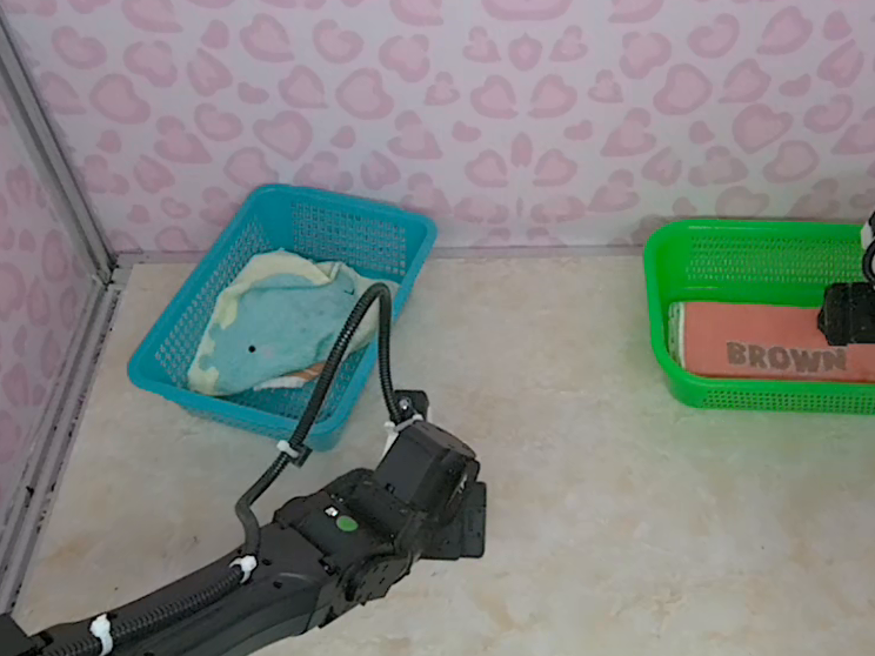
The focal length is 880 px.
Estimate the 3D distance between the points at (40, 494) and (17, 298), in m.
0.24
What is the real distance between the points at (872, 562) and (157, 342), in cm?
83.0
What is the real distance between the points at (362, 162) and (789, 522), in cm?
68.2
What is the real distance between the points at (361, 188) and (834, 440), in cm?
67.6
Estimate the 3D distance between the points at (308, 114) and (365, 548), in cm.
66.7
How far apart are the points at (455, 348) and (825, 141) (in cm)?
54.4
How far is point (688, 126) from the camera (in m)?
1.11
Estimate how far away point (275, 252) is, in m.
1.17
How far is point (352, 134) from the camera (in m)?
1.12
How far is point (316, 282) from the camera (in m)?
1.13
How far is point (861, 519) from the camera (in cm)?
97.7
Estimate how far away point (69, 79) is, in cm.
105.6
